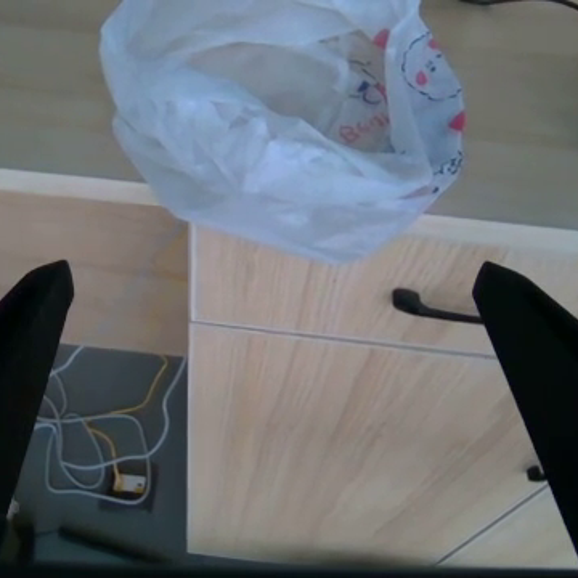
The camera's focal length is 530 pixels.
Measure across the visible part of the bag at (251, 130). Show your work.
Physical size ≈ 24.8 cm
Opposite edges: (114, 130), (461, 130)
Size in pixels = 461 - 114 = 347 px
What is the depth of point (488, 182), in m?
0.38
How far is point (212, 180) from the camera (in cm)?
29.2
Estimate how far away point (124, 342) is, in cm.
132.2
